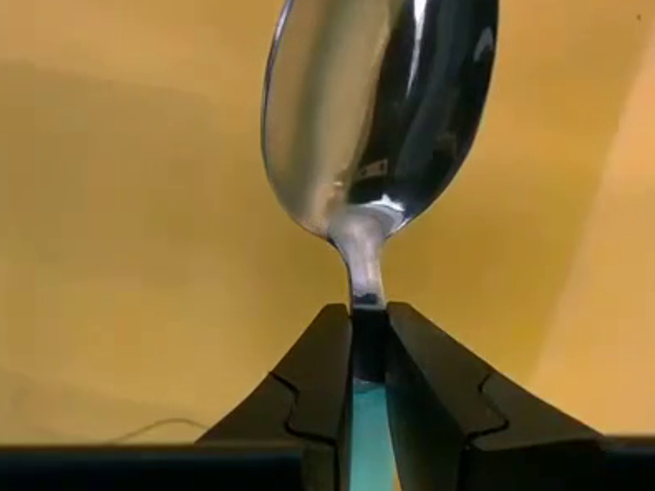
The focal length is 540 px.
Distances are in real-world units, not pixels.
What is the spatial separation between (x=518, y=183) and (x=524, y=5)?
0.121 ft

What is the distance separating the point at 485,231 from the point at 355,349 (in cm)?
4.4

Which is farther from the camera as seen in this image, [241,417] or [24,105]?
[24,105]

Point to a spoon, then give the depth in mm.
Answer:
[380, 105], 98 mm

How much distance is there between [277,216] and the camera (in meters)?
0.122

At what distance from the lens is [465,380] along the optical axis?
75 mm

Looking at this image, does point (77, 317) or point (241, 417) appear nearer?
point (241, 417)

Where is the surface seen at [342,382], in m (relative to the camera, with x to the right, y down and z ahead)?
(0.002, 0.019, 0.074)

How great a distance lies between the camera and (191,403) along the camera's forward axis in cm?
13.3

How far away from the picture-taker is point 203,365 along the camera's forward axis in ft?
0.429

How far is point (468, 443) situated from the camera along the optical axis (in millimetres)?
67

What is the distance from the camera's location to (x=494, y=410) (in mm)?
67

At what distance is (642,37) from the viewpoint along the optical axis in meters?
0.113

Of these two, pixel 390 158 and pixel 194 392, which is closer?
pixel 390 158

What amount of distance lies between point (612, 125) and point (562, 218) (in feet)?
0.073

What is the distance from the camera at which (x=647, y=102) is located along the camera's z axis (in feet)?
0.380

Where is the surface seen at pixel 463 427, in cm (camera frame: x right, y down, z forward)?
(1.7, 2.3, 6.8)
